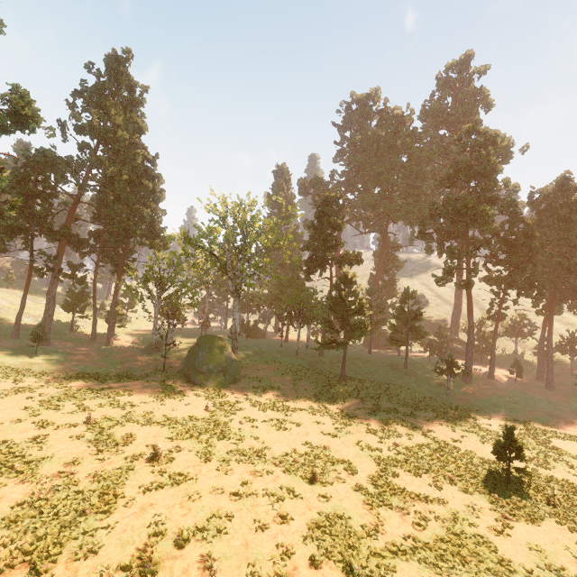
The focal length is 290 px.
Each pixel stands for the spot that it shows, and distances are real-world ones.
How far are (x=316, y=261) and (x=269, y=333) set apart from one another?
33386mm

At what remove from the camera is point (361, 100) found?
62.2 meters

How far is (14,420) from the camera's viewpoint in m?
18.1

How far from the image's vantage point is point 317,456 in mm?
19281

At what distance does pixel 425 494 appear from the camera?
52.1ft

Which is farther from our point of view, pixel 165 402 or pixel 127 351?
pixel 127 351

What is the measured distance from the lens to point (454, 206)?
36.4 metres

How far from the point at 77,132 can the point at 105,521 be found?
149ft

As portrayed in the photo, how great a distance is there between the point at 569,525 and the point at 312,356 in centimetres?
2964

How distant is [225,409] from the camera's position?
2455cm

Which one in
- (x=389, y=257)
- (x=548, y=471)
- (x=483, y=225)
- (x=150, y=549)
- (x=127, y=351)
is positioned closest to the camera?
(x=150, y=549)

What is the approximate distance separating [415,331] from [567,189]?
28.8 metres

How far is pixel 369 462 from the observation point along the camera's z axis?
62.8 ft

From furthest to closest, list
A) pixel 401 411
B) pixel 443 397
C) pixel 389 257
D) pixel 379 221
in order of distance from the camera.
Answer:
pixel 389 257
pixel 379 221
pixel 443 397
pixel 401 411

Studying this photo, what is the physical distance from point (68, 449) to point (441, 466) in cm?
2280

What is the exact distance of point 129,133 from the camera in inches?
1660

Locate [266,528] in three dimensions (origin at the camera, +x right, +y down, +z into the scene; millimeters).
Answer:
(-938, 10208, 12258)

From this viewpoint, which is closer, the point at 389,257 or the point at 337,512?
the point at 337,512

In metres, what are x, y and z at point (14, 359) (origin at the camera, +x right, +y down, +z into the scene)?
(-29.15, 7.54, 30.73)

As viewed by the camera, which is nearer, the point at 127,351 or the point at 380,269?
the point at 127,351

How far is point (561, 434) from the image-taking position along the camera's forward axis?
25.7 m

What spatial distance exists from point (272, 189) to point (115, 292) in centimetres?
4154

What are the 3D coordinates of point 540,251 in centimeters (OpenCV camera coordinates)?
(3466, -502, 3969)
